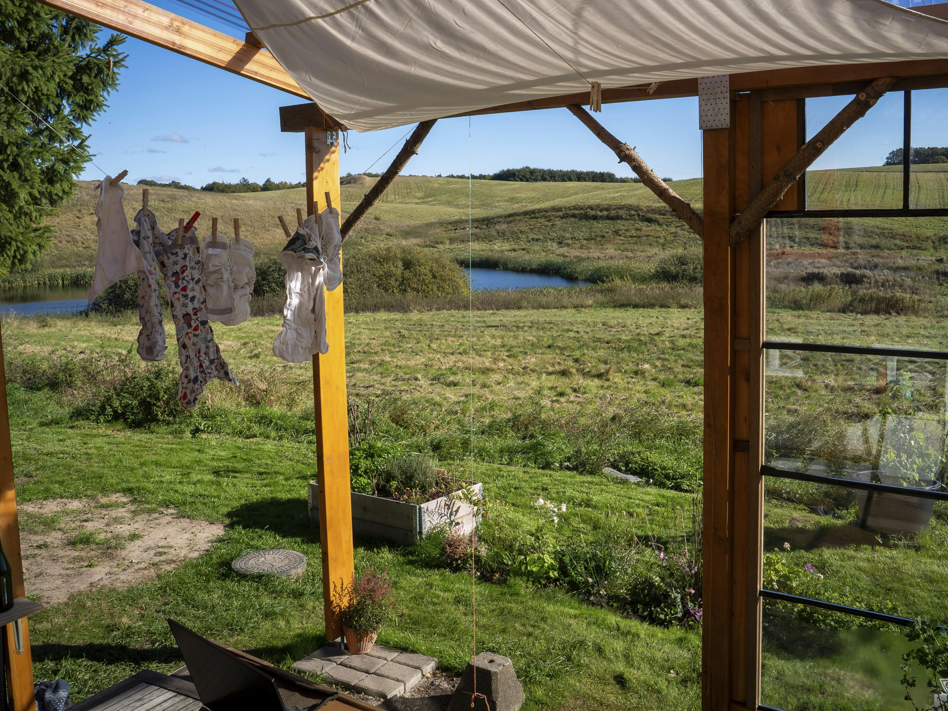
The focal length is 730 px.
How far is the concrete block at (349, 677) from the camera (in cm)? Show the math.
Endpoints: (326, 670), (360, 681)
Real size: about 17.1 cm
Size in the image = sqrt((360 - 326)^2 + (681 - 670)^2) = 36 px
Distance from the camera = focal length * real size / size in the image = 730 * 17.1 / 36 = 346.8 cm
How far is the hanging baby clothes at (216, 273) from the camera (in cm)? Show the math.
Endpoints: (210, 236), (220, 321)
Real size: about 31.6 cm
Size in the image = sqrt((220 - 210)^2 + (321 - 236)^2) = 86 px
Distance from the camera = focal length * real size / size in the image = 730 * 31.6 / 86 = 268.2 cm
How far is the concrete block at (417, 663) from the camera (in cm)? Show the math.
Endpoints: (399, 654), (435, 668)
Real size: about 20.1 cm
Size in the image = sqrt((435 - 399)^2 + (668 - 654)^2) = 39 px
Distance from the camera = focal length * real size / size in the image = 730 * 20.1 / 39 = 376.2 cm
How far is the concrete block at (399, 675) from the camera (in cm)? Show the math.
Endpoints: (382, 665), (416, 683)
Real size: about 19.1 cm
Size in the image = sqrt((416 - 382)^2 + (683 - 665)^2) = 38 px
Distance from the camera = focal length * real size / size in the image = 730 * 19.1 / 38 = 366.9 cm
